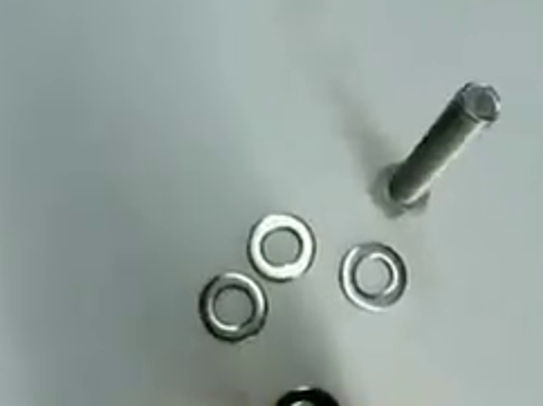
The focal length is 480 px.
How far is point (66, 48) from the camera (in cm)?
15.3
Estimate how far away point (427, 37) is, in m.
0.160
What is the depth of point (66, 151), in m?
0.143
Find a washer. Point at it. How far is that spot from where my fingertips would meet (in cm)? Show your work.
Where the fingertips would meet: pixel (323, 404), depth ≈ 12.8 cm
Washer: pixel (277, 223), depth ≈ 14.0 cm
Forward = object depth - fingertip depth = 14.0 - 12.8 = 1.2 cm
Right of the fingertips ≈ -1.3 cm
Down from the fingertips ≈ -5.2 cm
Straight-line distance = √(forward² + right² + down²) = √(1.2² + (-1.3)² + (-5.2)²) = 5.5 cm
